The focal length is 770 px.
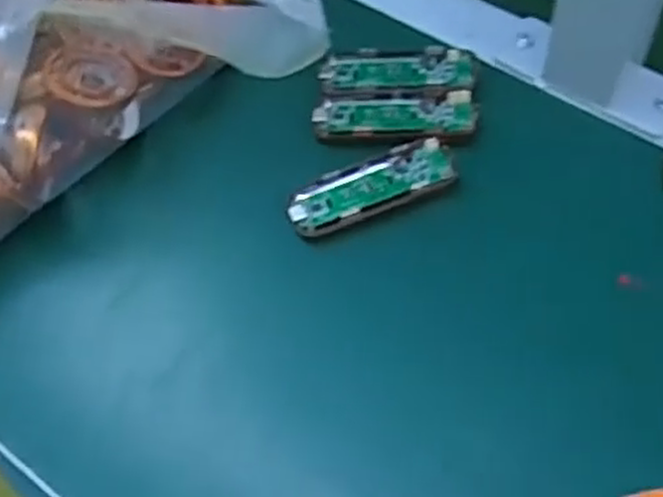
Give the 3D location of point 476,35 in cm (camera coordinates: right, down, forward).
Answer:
(8.2, -12.0, 43.0)

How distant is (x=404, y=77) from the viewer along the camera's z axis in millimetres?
405

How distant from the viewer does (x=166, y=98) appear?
408 mm

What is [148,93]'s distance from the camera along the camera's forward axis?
40.5cm

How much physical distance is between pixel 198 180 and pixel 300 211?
0.085m

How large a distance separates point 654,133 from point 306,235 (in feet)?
0.600

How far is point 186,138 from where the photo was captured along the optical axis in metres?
0.415

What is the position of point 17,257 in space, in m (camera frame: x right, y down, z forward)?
(-0.157, 0.005, 0.396)

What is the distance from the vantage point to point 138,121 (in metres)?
0.404

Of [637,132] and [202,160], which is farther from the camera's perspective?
[202,160]

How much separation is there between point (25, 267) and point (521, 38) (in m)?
0.289

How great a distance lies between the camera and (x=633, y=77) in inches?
15.62

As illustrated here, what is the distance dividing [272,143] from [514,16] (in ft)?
0.504

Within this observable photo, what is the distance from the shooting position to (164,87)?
1.334ft

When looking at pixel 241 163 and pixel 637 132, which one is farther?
pixel 241 163

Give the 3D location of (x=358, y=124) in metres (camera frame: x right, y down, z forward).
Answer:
(0.014, -0.063, 0.394)

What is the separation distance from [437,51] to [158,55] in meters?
0.146

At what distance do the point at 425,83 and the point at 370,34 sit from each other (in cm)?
6.5

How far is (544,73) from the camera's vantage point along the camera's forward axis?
0.407 meters

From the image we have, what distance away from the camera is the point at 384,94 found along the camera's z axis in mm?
401
